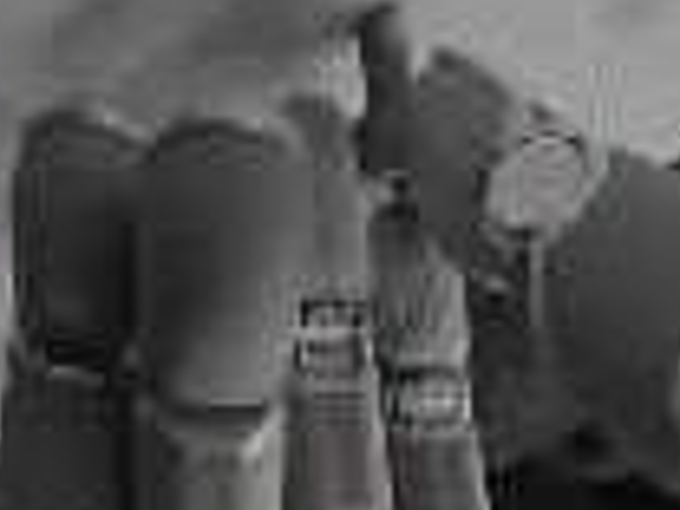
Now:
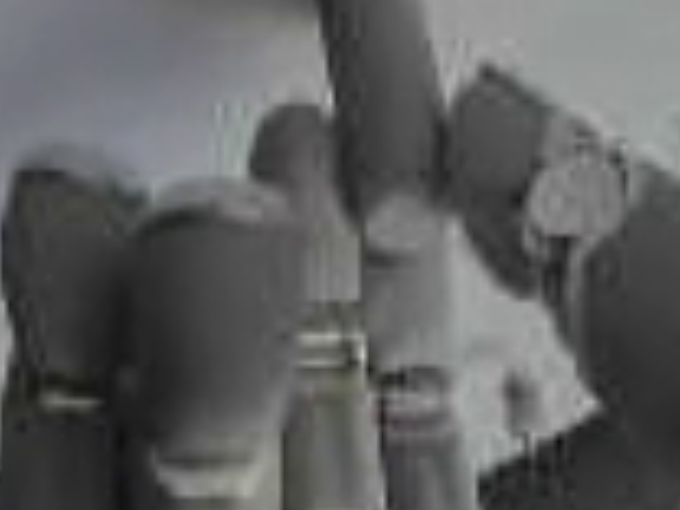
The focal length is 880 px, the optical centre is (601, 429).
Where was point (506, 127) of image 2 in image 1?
moved
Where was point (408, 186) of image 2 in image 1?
moved
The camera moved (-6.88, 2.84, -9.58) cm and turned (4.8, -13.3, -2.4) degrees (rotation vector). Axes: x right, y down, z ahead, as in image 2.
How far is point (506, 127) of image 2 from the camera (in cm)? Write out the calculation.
In image 1: it moved, so can't triangulate
Depth by eye ≈ 11.0 cm
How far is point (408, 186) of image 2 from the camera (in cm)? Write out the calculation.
In image 1: it moved, so can't triangulate
Depth by eye ≈ 11.5 cm
